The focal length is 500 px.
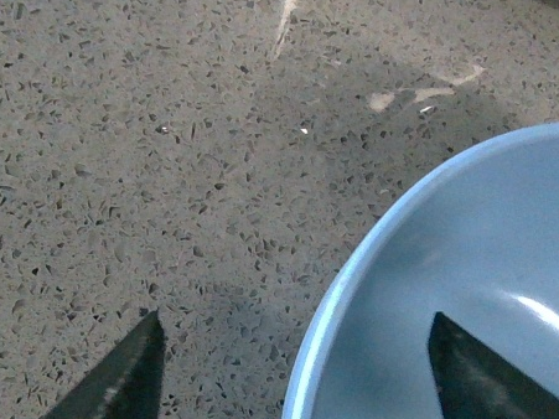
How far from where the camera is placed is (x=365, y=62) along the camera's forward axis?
16.1 cm

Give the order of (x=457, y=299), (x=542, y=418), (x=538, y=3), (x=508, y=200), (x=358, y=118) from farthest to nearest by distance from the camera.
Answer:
(x=538, y=3)
(x=358, y=118)
(x=457, y=299)
(x=508, y=200)
(x=542, y=418)

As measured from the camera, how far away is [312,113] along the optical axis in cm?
15.0

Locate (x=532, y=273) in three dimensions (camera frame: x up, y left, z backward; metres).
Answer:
(-0.017, -0.067, -0.135)

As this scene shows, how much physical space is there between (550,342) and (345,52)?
104mm

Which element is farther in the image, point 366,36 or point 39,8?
point 366,36

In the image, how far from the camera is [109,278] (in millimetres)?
121

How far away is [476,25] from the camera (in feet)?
0.585

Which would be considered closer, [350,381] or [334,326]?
[334,326]

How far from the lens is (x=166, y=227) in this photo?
12.8 centimetres

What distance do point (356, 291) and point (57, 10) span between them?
120mm

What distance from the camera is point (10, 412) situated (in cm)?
10.6

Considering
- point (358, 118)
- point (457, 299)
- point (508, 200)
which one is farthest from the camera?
point (358, 118)

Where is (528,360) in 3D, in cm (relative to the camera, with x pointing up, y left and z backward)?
(-4.1, -6.8, -13.8)

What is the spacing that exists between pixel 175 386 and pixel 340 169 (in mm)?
76

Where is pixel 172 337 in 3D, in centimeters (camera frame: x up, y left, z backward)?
(-3.2, 2.7, -12.0)

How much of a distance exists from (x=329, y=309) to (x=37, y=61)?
0.109 metres

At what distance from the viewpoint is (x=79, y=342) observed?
0.375ft

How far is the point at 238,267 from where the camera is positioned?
5.13 inches

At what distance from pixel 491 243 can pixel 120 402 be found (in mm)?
94

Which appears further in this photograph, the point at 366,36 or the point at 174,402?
the point at 366,36

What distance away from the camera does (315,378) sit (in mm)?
70

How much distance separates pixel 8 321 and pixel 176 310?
0.040 meters
